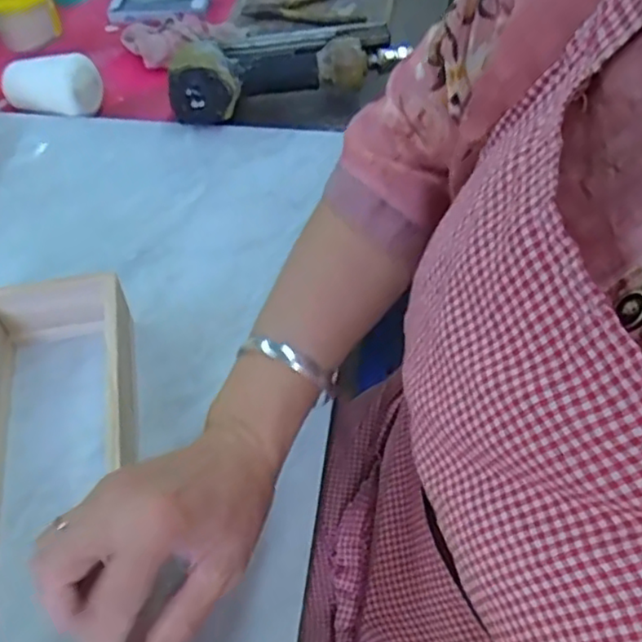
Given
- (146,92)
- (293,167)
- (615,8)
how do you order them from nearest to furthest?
(615,8) < (293,167) < (146,92)

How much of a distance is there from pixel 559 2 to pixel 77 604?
31.9 centimetres

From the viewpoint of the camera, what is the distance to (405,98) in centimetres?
37.2

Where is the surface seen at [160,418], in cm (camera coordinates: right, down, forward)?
(-11.4, 6.9, 45.2)

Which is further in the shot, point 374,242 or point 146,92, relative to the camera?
point 146,92

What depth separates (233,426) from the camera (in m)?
0.355

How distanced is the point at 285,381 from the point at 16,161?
46.2 centimetres

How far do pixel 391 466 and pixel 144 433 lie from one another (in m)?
0.174

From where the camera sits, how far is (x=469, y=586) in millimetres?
232

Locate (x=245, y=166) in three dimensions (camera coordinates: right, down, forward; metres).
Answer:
(-0.073, -0.146, 0.633)

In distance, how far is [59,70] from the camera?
0.680m

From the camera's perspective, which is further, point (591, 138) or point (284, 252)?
point (284, 252)

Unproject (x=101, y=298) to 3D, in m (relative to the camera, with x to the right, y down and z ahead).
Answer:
(-0.160, -0.016, 0.469)

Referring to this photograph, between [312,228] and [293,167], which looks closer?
[312,228]

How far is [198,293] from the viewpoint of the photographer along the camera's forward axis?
530 millimetres

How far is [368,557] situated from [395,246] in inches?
9.49

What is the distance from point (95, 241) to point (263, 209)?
15.2cm

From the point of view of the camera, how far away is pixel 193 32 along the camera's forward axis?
77.5 cm

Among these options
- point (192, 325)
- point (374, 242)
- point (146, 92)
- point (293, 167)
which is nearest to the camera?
point (374, 242)

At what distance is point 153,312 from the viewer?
513 mm

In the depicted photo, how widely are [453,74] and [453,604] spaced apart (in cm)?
28.3

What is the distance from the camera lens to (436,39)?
32.4 cm

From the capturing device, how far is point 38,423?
0.457 m
